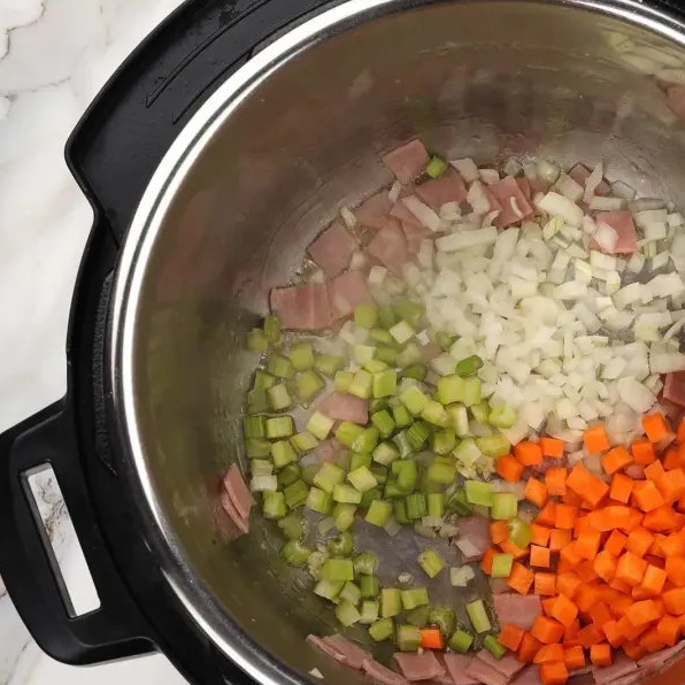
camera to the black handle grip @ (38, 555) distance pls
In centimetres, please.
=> ~34.5 centimetres
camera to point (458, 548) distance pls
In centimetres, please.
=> ~41.7 centimetres
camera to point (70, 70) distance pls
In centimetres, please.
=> ~43.2 centimetres
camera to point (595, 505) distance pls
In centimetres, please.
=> ~40.0 centimetres
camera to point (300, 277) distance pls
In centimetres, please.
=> ~43.0 centimetres
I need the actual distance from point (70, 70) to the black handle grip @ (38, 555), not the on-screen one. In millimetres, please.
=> ~189 millimetres
